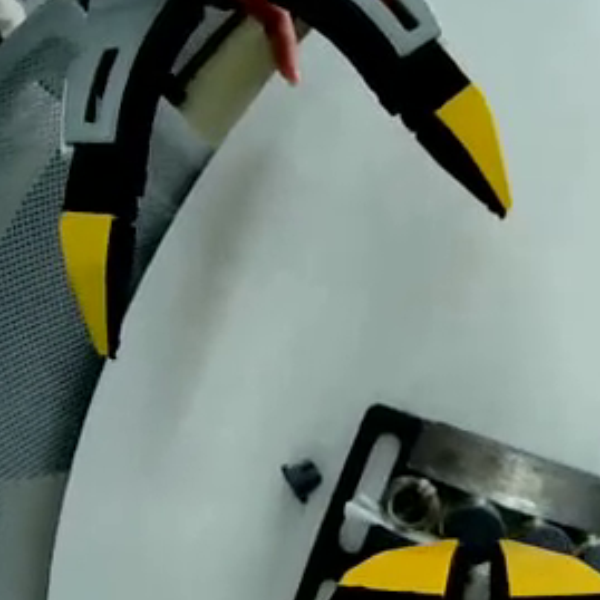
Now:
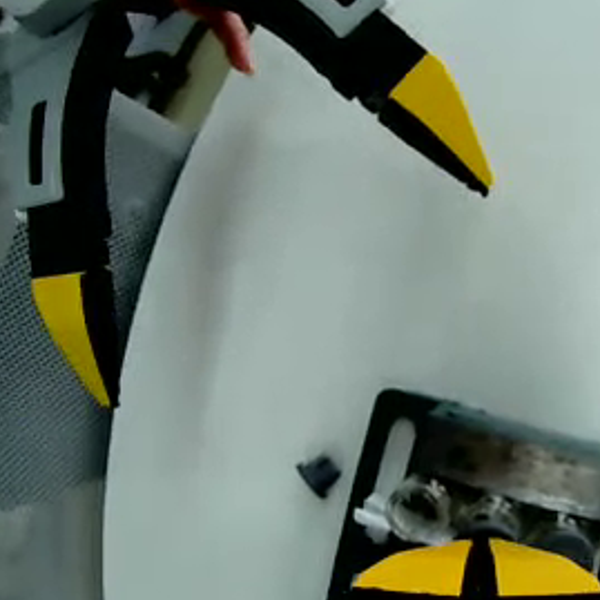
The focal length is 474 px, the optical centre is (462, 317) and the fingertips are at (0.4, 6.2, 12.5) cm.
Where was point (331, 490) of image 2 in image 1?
[312, 494]
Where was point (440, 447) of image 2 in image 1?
[431, 450]
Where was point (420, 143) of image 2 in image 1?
[451, 163]
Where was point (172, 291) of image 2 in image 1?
[171, 289]
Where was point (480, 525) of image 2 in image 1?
[466, 525]
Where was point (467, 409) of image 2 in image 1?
[452, 425]
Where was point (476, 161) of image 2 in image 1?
[500, 186]
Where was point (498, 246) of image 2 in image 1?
[493, 278]
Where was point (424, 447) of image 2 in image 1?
[415, 451]
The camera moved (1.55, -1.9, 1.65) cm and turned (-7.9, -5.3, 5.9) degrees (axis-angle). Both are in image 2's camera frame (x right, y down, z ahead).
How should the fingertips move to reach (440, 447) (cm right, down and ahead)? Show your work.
In image 1: (431, 450)
Lens distortion: small
Corrected for the turn = (431, 450) rotated by (7.9, 5.3, -5.9) degrees = (485, 382)
Shift in y = 382 − 447 = -65 px
Pixels from centre = 382 − 317 = 65 px
Depth = (focal length × move down − pixels from centre × move ahead) ÷ shift = (474 × (-1.9) − 65 × 1.65) ÷ (-65) = (-900.6 − 107.25) ÷ (-65) = -1007.85 ÷ (-65) = 15.5 cm
Right of the camera ≈ -0.7 cm
Down from the camera ≈ 4.4 cm
Offset = (right, down, depth) − fingertips = (-0.7, 4.4, 15.5) − (0.4, 6.2, 12.5) = (-1.1, -1.8, 3.0) cm
If I closed now, would that point be between the fingertips? no
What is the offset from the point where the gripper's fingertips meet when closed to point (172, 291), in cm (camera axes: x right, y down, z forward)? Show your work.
In image 1: (171, 289)
Lens distortion: noticeable, but triangulation still works here
Corrected for the turn = (171, 289) rotated by (7.9, 5.3, -5.9) degrees = (220, 253)
Shift in x = 220 − 172 = 48 px
Pixels from centre = 220 − 462 = -242 px
Depth = (focal length × move right − pixels from centre × move ahead) ÷ shift = (474 × 1.55 − (-242) × 1.65) ÷ 48 = (734.7 − (-399.3)) ÷ 48 = 1134 ÷ 48 = 23.6 cm
Right of the camera ≈ -16.7 cm
Down from the camera ≈ -1.5 cm
Offset = (right, down, depth) − fingertips = (-16.7, -1.5, 23.6) − (0.4, 6.2, 12.5) = (-17.1, -7.7, 11.1) cm
If I closed now, would that point be between the fingertips? no
